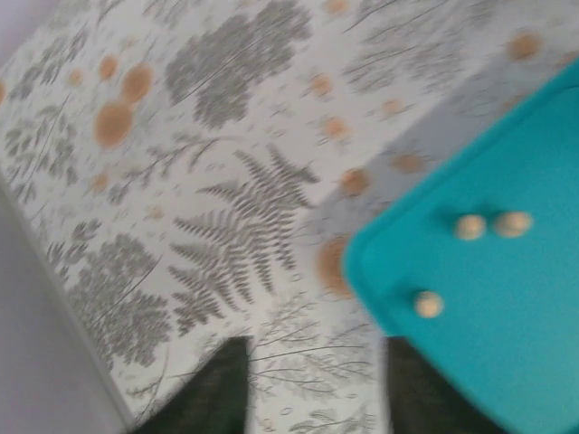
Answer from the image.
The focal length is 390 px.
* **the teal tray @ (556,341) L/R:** Right
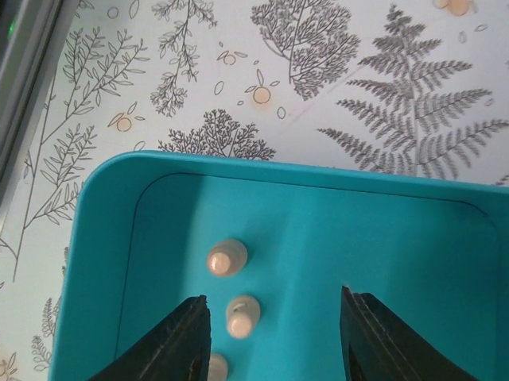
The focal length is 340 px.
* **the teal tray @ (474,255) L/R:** Right
